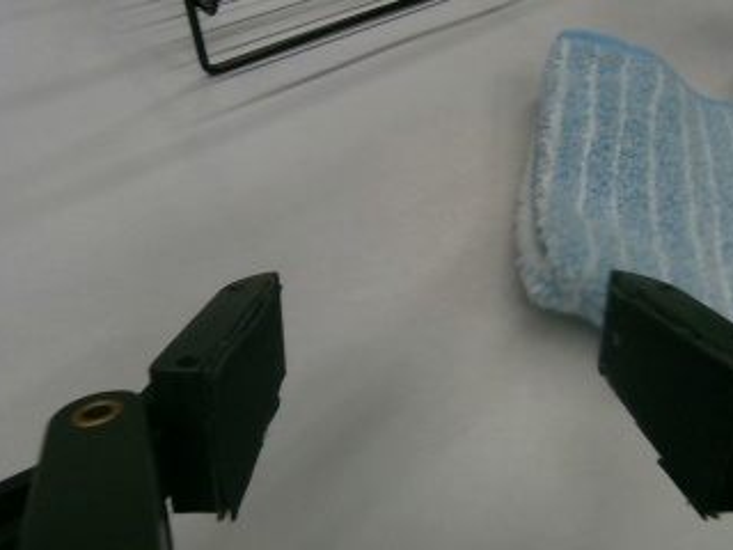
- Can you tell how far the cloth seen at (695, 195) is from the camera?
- 18.1 cm
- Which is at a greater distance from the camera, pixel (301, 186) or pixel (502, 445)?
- pixel (301, 186)
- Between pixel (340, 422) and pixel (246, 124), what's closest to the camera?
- pixel (340, 422)
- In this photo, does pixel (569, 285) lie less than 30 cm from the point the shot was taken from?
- yes
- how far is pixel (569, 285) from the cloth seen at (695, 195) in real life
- 7.3 cm
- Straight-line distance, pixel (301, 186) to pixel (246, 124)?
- 4.2 cm
